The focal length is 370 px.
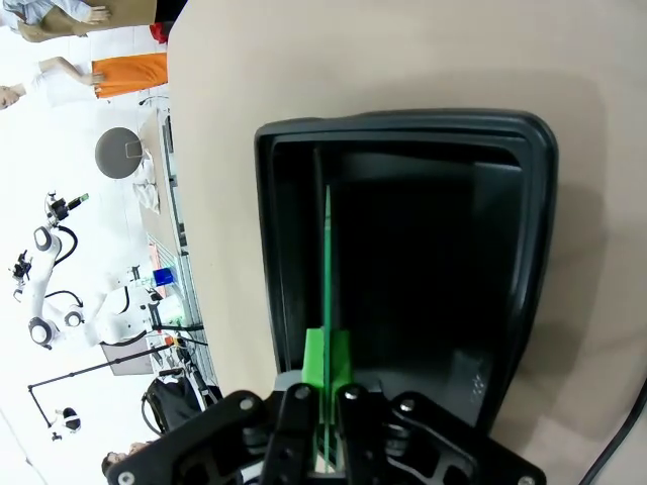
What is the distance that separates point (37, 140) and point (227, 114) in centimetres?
275.4

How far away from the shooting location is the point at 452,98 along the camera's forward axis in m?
0.115

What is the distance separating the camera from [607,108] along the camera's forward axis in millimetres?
72

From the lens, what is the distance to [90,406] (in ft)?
7.034

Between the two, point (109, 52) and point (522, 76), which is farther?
point (109, 52)

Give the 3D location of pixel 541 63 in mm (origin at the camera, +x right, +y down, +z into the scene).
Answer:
(66, -57, 85)

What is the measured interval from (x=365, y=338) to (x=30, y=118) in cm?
299.4

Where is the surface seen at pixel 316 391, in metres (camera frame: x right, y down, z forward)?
(-0.002, 0.043, 0.107)

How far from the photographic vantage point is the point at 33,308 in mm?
1159

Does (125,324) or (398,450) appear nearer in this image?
(398,450)

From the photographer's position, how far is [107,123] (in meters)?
2.349

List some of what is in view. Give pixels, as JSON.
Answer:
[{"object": "BCB", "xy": [328, 253]}, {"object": "black tray", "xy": [505, 253]}]

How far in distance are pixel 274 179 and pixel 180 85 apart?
1.062 ft

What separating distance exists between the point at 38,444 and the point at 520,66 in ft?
10.434

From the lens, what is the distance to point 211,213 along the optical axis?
37.5 cm

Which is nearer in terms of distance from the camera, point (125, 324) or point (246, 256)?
point (246, 256)

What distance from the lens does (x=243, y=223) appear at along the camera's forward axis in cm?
30.4

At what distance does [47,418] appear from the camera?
64.16 inches
